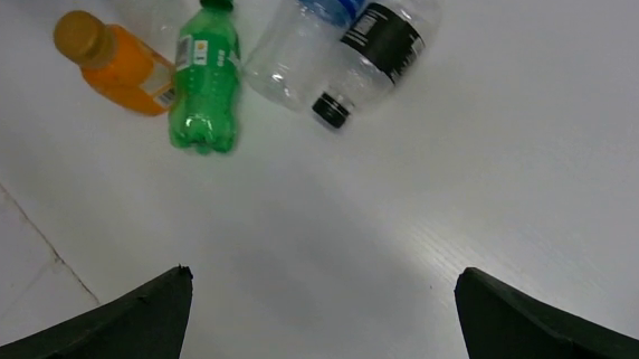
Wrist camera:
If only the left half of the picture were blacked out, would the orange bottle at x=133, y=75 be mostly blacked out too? yes
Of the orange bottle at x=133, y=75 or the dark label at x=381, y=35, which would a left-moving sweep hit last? the orange bottle
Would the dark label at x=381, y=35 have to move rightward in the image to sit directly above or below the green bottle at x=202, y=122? no
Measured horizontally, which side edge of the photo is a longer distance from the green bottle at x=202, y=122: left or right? right
